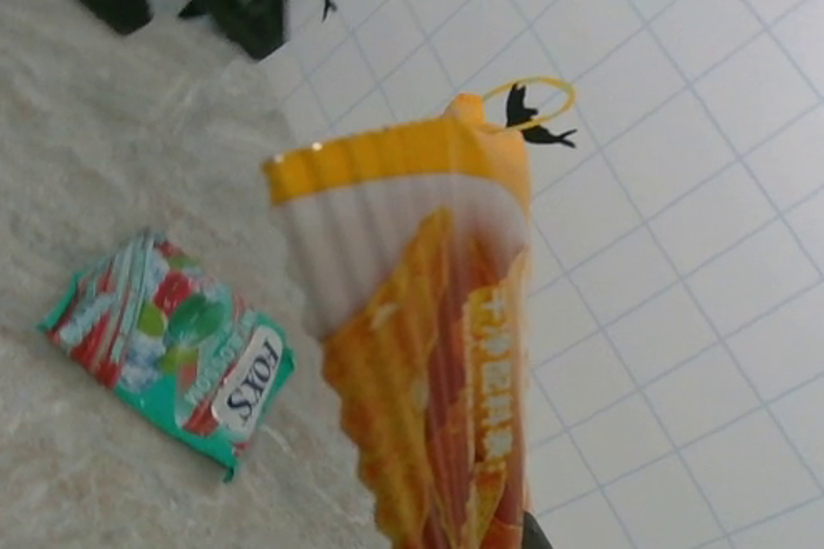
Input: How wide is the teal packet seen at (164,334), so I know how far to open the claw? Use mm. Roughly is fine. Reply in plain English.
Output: roughly 150 millimeters
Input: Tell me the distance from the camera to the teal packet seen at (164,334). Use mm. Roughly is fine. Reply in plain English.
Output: It's about 420 millimeters away.
